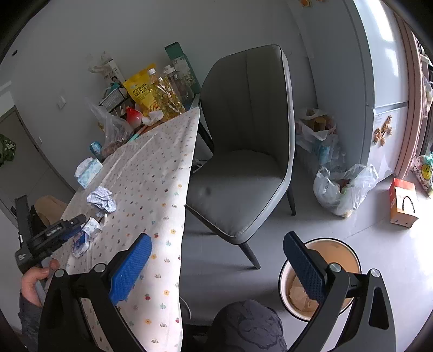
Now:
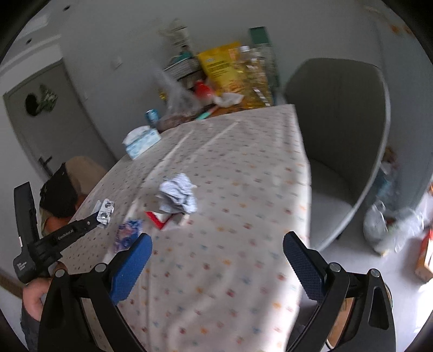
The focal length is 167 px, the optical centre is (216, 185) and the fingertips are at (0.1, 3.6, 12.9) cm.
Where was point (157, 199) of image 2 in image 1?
[93, 209]
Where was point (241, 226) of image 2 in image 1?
[138, 209]
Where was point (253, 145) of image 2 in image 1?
[158, 151]
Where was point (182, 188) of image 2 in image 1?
[102, 196]
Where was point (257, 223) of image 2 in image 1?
[147, 204]
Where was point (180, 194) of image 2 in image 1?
[101, 201]
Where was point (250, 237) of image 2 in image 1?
[142, 215]
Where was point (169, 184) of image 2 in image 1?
[92, 196]
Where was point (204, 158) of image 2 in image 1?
[126, 171]
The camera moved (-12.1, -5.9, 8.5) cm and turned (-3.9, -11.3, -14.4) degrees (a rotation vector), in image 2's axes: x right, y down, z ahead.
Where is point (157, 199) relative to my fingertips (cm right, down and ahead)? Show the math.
Match in image 1: (93, 209)
Lens distortion: large, but it mostly cancels out here
With the camera's turn undone = (93, 209) rotated by (3.9, 11.3, 14.4) degrees = (137, 172)
Shift in y = 172 − 199 = -27 px
Pixels from centre = 172 − 185 = -13 px
Depth = (focal length × move down − pixels from centre × move ahead) ÷ shift = (167 × (-5.9) − (-13) × 8.5) ÷ (-27) = (-985.3 − (-110.5)) ÷ (-27) = -874.8 ÷ (-27) = 32.4 cm
Right of the camera ≈ -11.9 cm
Down from the camera ≈ 2.8 cm
From the fingertips = (right, down, depth) − fingertips = (-11.9, 2.8, 32.4) − (0.1, 3.6, 12.9) = (-12.0, -0.8, 19.5) cm
Between the fingers? no
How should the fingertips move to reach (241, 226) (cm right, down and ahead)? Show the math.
Match in image 1: (138, 209)
Lens distortion: too large to triangulate
Depth by eye ≈ 21.3 cm
Right of the camera ≈ 3.3 cm
Down from the camera ≈ 5.4 cm
From the fingertips = (right, down, depth) − fingertips = (3.3, 5.4, 21.3) − (0.1, 3.6, 12.9) = (3.2, 1.8, 8.4) cm
Between the fingers? no
